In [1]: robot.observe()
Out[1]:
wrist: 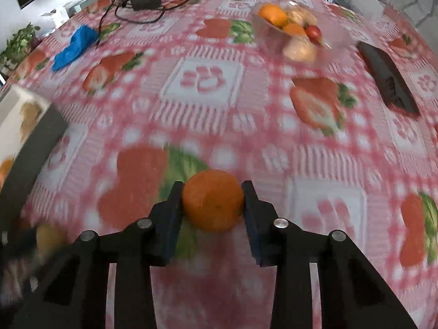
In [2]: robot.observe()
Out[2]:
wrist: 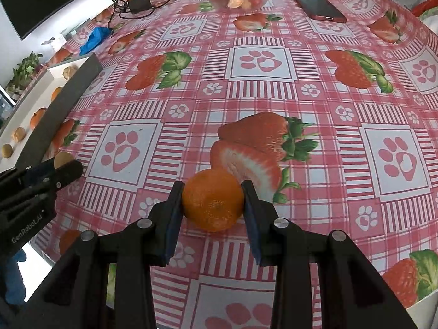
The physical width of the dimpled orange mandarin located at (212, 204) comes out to 0.03 m.
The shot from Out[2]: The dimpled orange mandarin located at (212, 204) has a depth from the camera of 0.09 m.
